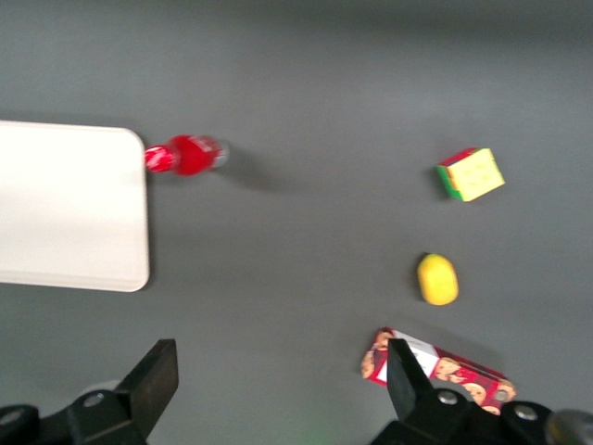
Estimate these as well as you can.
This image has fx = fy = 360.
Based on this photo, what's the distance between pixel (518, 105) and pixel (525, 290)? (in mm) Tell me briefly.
Straight-line distance, pixel (518, 105) to pixel (525, 290): 297 mm.
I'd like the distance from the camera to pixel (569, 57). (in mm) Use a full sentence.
The distance from the camera to pixel (569, 57) is 509 mm.
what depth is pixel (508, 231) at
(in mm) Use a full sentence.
In this image, the depth of pixel (508, 231) is roughly 565 mm.
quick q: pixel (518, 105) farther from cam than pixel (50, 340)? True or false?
False.
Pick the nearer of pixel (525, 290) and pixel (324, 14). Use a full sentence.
The nearer to the camera, of pixel (525, 290) and pixel (324, 14), is pixel (324, 14).
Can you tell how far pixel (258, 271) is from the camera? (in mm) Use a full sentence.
The estimated depth of pixel (258, 271) from the camera is 593 mm.
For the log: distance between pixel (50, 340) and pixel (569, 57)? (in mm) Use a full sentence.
Pixel (569, 57) lies at a distance from pixel (50, 340) of about 956 mm.
